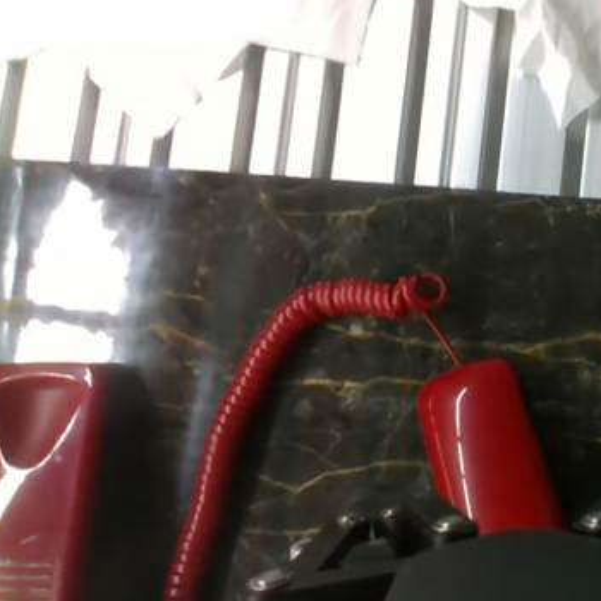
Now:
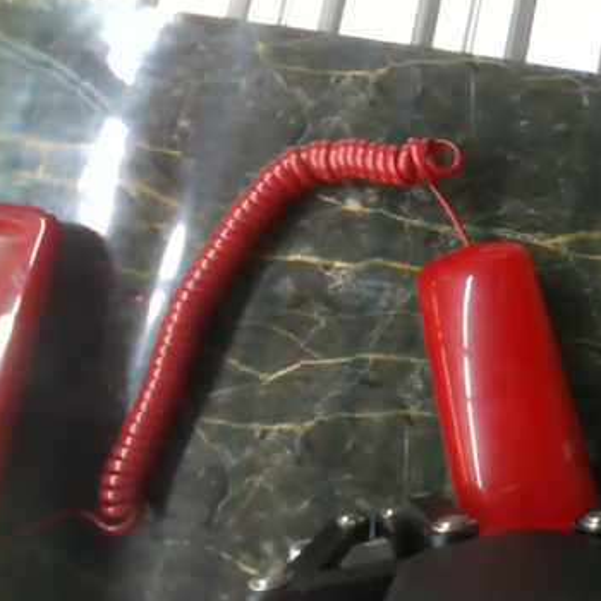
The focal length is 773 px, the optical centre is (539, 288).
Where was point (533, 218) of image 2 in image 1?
[514, 330]
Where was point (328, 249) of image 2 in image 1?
[338, 372]
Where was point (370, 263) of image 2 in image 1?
[375, 381]
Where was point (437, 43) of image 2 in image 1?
[417, 180]
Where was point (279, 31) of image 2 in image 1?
[277, 181]
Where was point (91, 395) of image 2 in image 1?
[147, 517]
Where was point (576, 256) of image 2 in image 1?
[553, 361]
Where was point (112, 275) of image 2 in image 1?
[153, 410]
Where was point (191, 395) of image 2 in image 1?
[232, 512]
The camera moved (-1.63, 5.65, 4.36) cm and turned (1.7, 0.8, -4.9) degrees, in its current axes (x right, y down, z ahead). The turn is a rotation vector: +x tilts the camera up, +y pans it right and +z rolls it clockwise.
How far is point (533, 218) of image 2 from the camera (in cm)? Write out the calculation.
In image 1: (514, 330)
Lens distortion: small
With the camera's turn undone = (514, 330) rotated by (-1.7, -0.8, 4.9) degrees = (499, 350)
Shift in y = 350 - 218 = 132 px
Pixels from centre = 350 - 288 = 62 px
Depth = (focal length × move down - pixels from centre × move ahead) / shift = (773 × 5.65 - 62 × 4.36) / 132 = (4367.45 - 270.32) / 132 = 4097.13 / 132 = 31.0 cm
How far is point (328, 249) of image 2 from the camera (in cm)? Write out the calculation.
In image 1: (338, 372)
Lens distortion: small
With the camera's turn undone = (338, 372) rotated by (-1.7, -0.8, 4.9) degrees = (318, 378)
Shift in y = 378 - 249 = 129 px
Pixels from centre = 378 - 288 = 90 px
Depth = (focal length × move down - pixels from centre × move ahead) / shift = (773 × 5.65 - 90 × 4.36) / 129 = (4367.45 - 392.4) / 129 = 3975.05 / 129 = 30.8 cm
